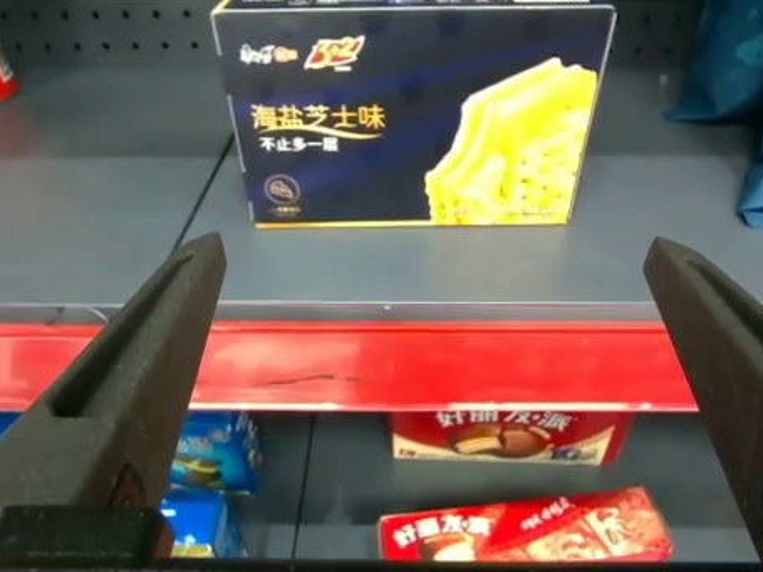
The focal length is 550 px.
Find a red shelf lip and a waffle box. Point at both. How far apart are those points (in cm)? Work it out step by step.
Red shelf lip: pixel (567, 364), depth ≈ 29.4 cm
Waffle box: pixel (411, 93), depth ≈ 30.4 cm
Gap in the image plane ≈ 17.1 cm
Depth gap = 30.4 - 29.4 = 1.0 cm
Total distance = √(gap in the image plane² + depth gap²) = √(17.1² + 1.0²) = 17.1 cm
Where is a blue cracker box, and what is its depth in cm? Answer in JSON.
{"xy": [218, 453], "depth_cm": 66.9}
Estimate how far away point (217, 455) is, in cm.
66.9
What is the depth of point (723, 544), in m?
0.674
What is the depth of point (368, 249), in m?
0.330
